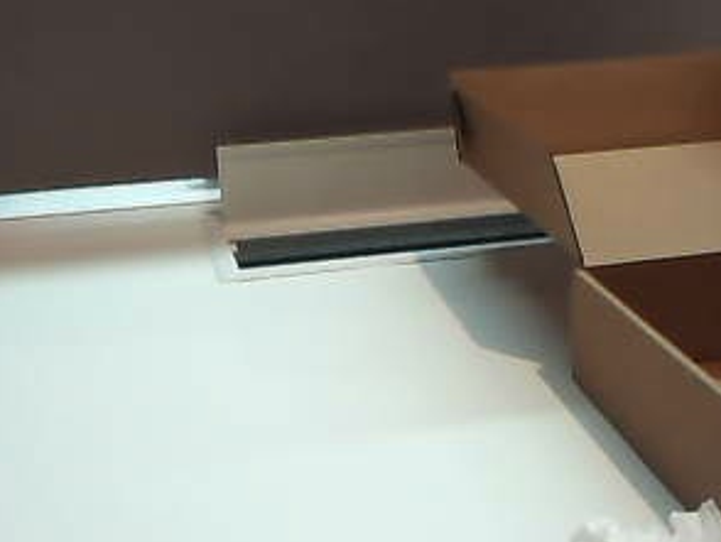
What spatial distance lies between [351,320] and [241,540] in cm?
20.6

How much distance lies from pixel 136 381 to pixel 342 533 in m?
0.17

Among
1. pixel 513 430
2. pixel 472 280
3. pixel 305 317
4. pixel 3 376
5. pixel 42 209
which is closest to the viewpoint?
pixel 513 430

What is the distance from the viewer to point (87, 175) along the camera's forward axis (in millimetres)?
781

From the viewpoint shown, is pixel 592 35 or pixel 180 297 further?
pixel 592 35

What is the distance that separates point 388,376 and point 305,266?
154mm

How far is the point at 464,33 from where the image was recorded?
0.79 metres

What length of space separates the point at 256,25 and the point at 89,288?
0.711 feet

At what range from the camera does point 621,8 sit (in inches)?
32.01

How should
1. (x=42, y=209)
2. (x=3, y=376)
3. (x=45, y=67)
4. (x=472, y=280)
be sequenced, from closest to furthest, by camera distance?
(x=3, y=376), (x=472, y=280), (x=45, y=67), (x=42, y=209)

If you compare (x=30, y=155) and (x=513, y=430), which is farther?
(x=30, y=155)

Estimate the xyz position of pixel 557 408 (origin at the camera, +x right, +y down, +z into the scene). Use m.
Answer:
(0.095, 0.066, 0.541)

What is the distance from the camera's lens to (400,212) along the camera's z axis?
0.79 metres

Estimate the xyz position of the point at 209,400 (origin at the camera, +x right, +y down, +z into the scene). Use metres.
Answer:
(-0.075, 0.064, 0.551)

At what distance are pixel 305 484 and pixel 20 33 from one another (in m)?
0.40

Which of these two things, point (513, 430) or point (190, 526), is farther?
point (513, 430)

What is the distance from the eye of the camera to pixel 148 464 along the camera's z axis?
500mm

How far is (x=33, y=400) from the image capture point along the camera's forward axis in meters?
0.55

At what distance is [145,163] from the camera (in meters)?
0.79

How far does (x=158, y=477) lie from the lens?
0.49 metres

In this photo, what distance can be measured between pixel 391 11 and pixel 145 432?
0.38 metres

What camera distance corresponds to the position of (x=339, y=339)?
2.001 ft

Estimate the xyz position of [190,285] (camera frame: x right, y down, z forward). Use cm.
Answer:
(-10.5, 0.9, 68.1)
